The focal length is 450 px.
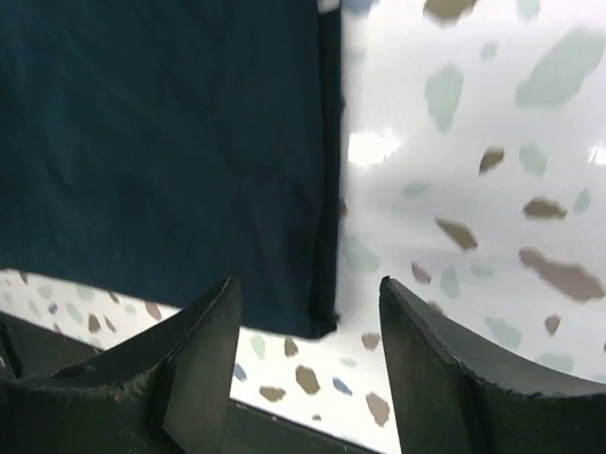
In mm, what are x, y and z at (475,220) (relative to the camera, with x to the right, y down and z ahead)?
(65, -3, 166)

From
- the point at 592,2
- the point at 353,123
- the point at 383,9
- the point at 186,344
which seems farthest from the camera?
the point at 353,123

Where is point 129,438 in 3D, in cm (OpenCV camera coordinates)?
(-2.4, 2.9, 6.0)

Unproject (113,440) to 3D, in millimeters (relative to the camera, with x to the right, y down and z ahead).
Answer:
(-24, 27, 56)

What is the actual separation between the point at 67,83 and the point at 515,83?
0.212 meters

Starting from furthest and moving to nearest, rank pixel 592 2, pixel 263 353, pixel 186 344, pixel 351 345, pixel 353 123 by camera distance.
1. pixel 263 353
2. pixel 351 345
3. pixel 353 123
4. pixel 592 2
5. pixel 186 344

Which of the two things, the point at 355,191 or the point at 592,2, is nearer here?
the point at 592,2

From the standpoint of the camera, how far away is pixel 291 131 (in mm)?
180

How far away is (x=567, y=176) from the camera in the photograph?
5.75 inches

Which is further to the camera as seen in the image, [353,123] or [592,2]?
[353,123]

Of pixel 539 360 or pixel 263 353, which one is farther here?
pixel 263 353

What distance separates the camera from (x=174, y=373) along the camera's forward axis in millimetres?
78

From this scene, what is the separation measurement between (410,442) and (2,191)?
294 millimetres

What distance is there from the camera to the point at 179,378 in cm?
8.1

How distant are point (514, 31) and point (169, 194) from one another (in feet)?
0.543

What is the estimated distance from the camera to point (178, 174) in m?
0.219

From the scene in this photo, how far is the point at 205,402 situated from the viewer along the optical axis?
0.100 meters

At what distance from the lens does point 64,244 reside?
28.0 cm

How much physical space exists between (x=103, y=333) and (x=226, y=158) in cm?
20.0

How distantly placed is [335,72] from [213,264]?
10.8 centimetres

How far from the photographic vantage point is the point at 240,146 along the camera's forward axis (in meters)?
0.195

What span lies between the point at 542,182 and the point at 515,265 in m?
0.033

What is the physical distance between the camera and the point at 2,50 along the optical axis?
251 mm
